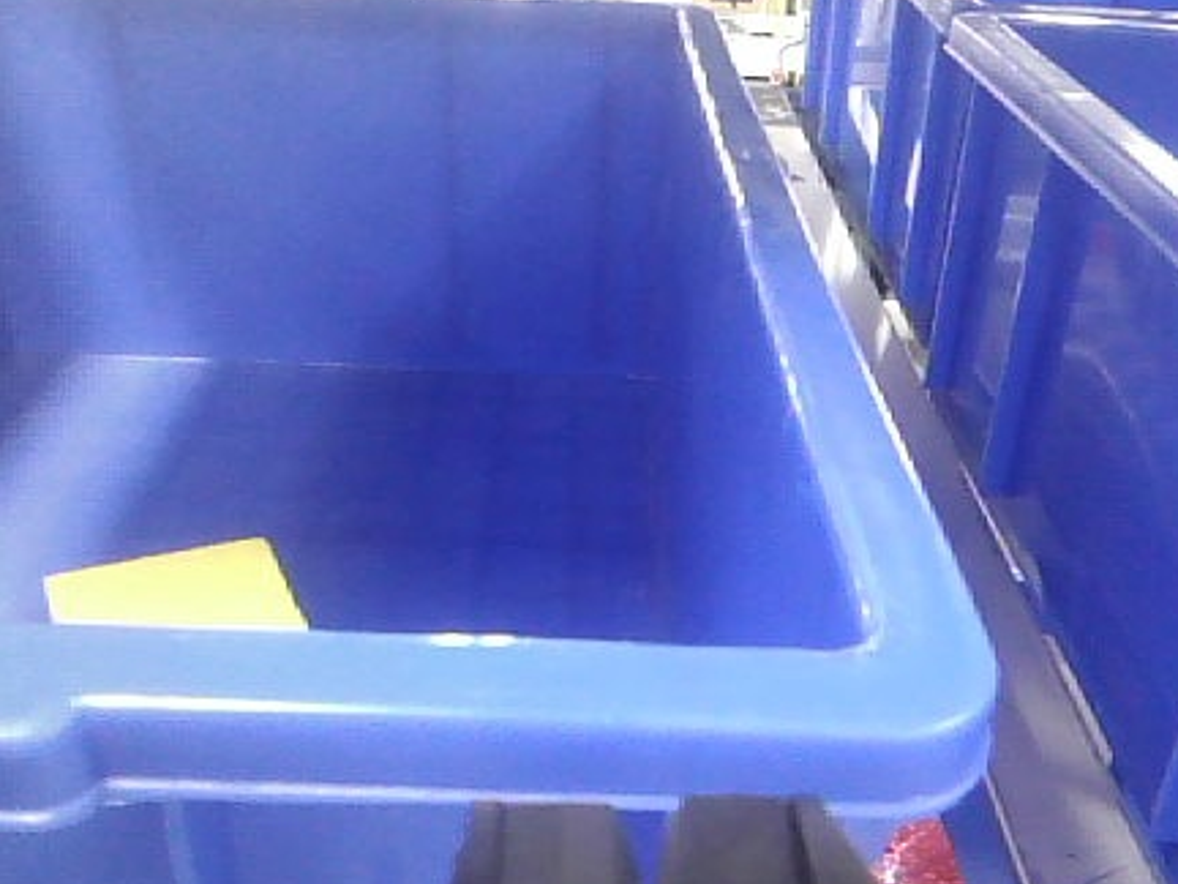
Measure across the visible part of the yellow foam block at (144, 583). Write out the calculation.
Real size ≈ 6.3 cm
Endpoints: (44, 583), (287, 583)
Apparent size = 287 - 44 = 243 px
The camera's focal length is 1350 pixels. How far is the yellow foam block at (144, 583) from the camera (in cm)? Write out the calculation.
Distance = focal length * real size / apparent size = 1350 * 6.3 / 243 = 35.0 cm
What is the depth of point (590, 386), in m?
0.616
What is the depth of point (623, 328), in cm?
60.6
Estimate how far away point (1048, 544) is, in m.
0.487
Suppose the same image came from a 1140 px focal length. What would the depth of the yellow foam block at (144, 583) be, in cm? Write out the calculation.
Distance = focal length * real size / apparent size = 1140 * 6.3 / 243 = 29.6 cm
